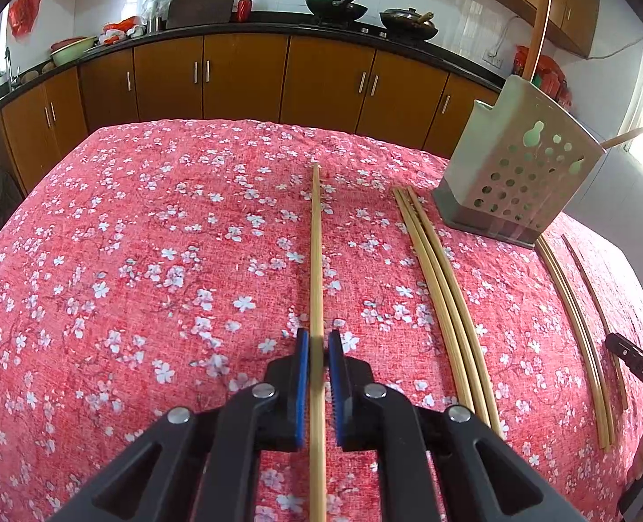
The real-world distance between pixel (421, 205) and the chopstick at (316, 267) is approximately 12.8 centimetres.
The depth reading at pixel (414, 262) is 18.2 centimetres.
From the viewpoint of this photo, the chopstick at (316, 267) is 15.7 centimetres away.
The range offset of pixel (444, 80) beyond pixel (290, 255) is 85.5 centimetres.
